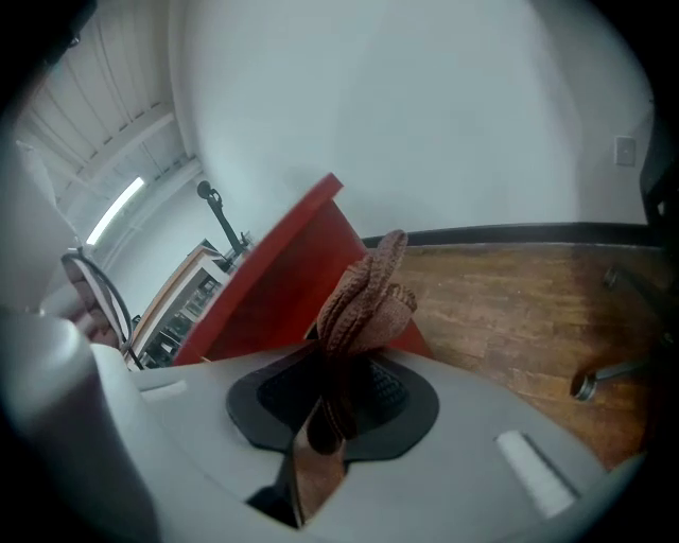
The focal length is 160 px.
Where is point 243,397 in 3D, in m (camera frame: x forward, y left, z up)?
(0.044, 0.036, -0.047)

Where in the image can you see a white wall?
[424,116]

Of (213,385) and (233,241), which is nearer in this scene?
(213,385)

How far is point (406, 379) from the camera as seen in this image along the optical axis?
6.1cm

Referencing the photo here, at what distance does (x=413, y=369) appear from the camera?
0.067 m

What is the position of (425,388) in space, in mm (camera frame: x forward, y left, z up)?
(53, -36, -50)

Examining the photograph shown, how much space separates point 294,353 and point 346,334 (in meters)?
0.033

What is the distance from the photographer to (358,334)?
0.306ft

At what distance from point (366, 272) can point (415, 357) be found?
58 mm

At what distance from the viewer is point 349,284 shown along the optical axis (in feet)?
0.321

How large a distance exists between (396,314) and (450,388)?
5.1 cm

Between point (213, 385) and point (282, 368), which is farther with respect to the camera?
point (282, 368)

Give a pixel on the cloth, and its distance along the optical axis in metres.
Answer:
(365, 293), 0.095 metres

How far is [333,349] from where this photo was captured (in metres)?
0.095

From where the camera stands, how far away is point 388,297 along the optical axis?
95 mm

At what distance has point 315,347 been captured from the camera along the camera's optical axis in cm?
9.9

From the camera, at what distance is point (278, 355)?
7.9cm

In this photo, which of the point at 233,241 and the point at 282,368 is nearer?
the point at 282,368

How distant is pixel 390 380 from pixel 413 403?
0.020 m
